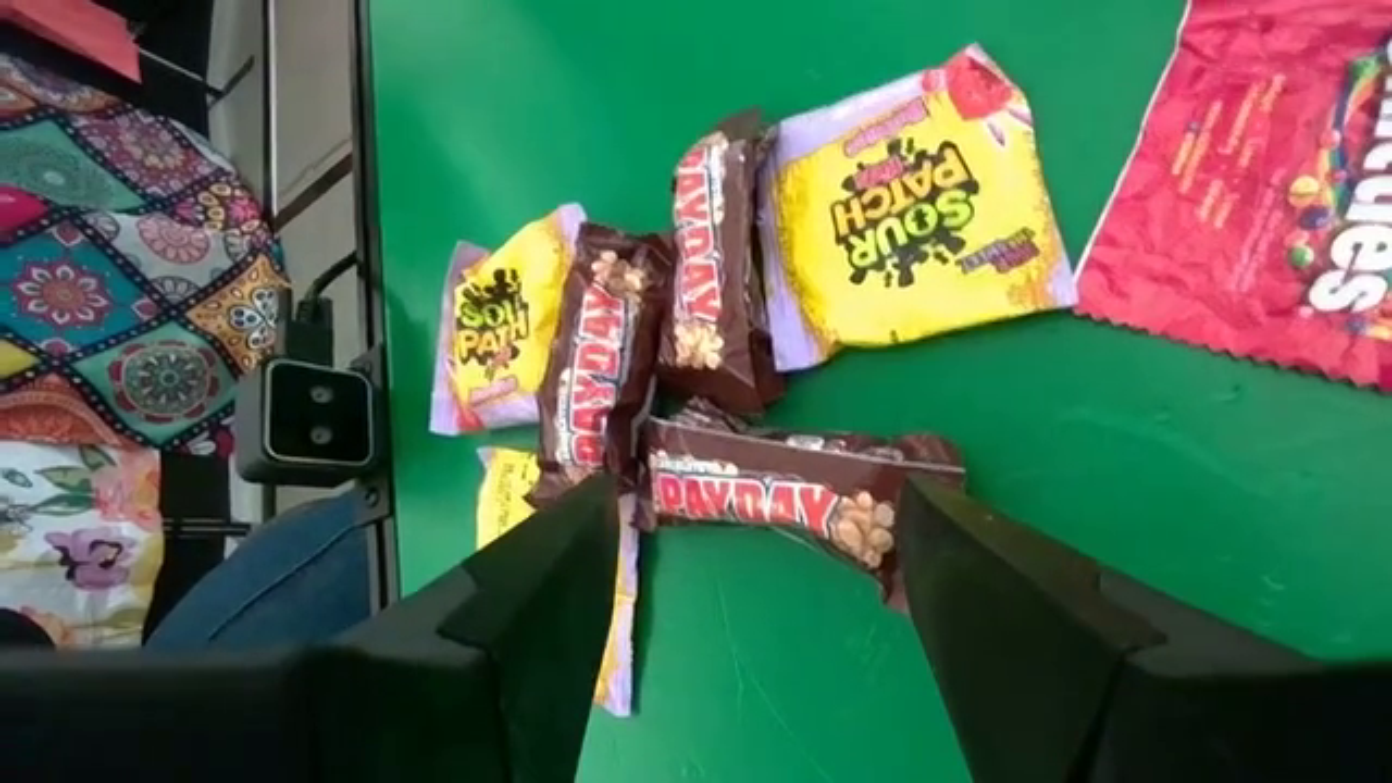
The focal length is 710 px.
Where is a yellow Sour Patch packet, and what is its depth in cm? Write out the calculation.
Position in the image: (910, 238)
Endpoints: (762, 236), (1040, 171)
Apparent span = √((1040 - 762)² + (236 - 171)²) = 285 px
Actual span ≈ 7.8 cm
Depth = focal length × actual span / apparent span = 710 × 7.8 / 285 = 19.4 cm
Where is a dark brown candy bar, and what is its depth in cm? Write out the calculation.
Position in the image: (597, 383)
Endpoints: (548, 362), (654, 379)
Apparent span = √((654 - 548)² + (379 - 362)²) = 107 px
Actual span ≈ 3.3 cm
Depth = focal length × actual span / apparent span = 710 × 3.3 / 107 = 21.9 cm
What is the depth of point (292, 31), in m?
2.341
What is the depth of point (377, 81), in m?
0.373
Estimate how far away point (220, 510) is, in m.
1.819
